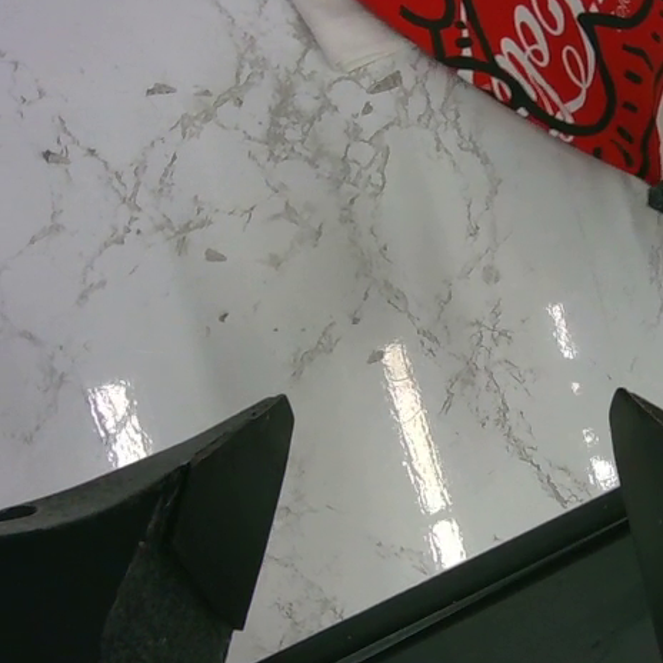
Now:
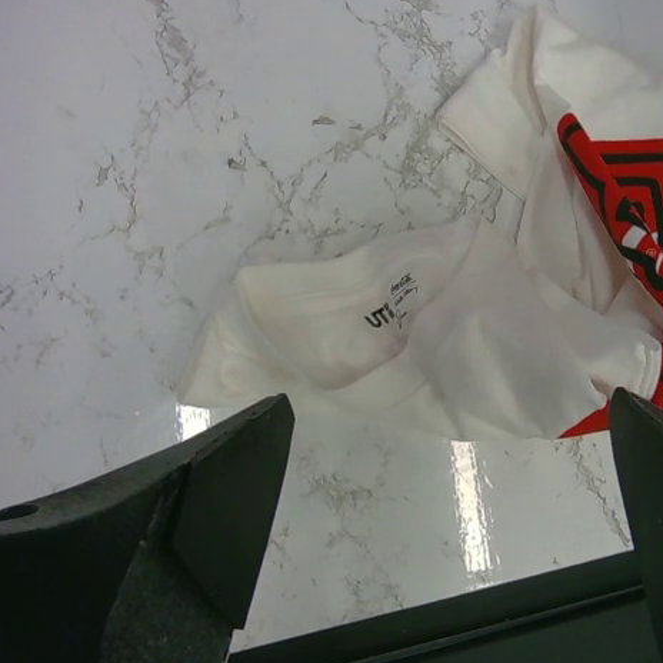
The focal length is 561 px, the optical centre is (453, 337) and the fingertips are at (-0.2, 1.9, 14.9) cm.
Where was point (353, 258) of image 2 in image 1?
[228, 253]
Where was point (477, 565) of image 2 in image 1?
[416, 558]
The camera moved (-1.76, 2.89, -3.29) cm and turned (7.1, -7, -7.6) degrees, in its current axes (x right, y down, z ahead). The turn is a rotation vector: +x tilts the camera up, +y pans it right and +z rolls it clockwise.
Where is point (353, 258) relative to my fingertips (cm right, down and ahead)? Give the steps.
Same point in image 1: (228, 253)
Lens distortion: small
Without the rotation = (228, 253) rotated by (-7.1, 7, 7.6) degrees = (314, 302)
Disparity in y = 302 - 258 = 44 px
Pixels from centre = 302 - 337 = -35 px
Depth = (focal length × move down - pixels from centre × move ahead) / disparity = (561 × 2.89 - (-35) × (-3.29)) / 44 = (1621.29 - 115.15) / 44 = 1506.14 / 44 = 34.2 cm
Right of the camera = (x - centre x) × depth / focal length = (353 - 453) × 34.2 / 561 = -6.1 cm
Down from the camera = (y - centre y) × depth / focal length = (258 - 337) × 34.2 / 561 = -4.8 cm
Offset = (right, down, depth) - fingertips = (-6.1, -4.8, 34.2) - (-0.2, 1.9, 14.9) = (-5.9, -6.7, 19.3) cm
Between the fingers? no
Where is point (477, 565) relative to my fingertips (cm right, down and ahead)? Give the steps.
Same point in image 1: (416, 558)
Lens distortion: small
Without the rotation = (416, 558) rotated by (-7.1, 7, 7.6) degrees = (449, 639)
Disparity in y = 639 - 565 = 74 px
Pixels from centre = 639 - 337 = 302 px
Depth = (focal length × move down - pixels from centre × move ahead) / disparity = (561 × 2.89 - 302 × (-3.29)) / 74 = (1621.29 - (-993.58)) / 74 = 2614.87 / 74 = 35.3 cm
Right of the camera = (x - centre x) × depth / focal length = (477 - 453) × 35.3 / 561 = 1.5 cm
Down from the camera = (y - centre y) × depth / focal length = (565 - 337) × 35.3 / 561 = 14.3 cm
Offset = (right, down, depth) - fingertips = (1.5, 14.3, 35.3) - (-0.2, 1.9, 14.9) = (1.7, 12.4, 20.4) cm
Between the fingers? no
